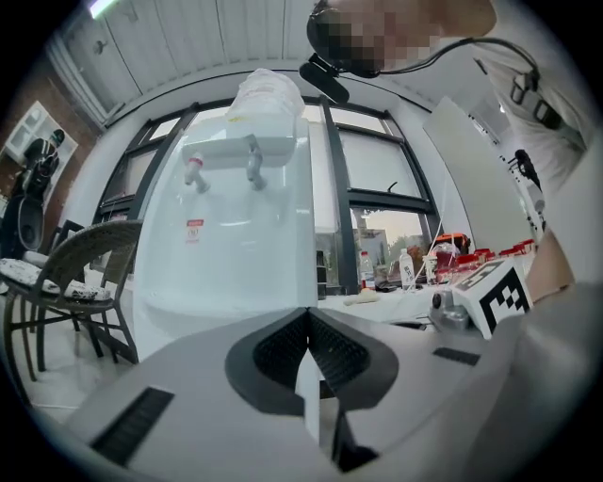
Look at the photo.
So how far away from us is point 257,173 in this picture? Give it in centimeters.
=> 20.9
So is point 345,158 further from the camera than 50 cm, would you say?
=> Yes.
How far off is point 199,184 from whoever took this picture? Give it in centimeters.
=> 21.5
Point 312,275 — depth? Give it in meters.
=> 0.179
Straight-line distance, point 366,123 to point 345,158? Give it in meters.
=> 0.863
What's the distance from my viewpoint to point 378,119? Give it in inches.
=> 55.4
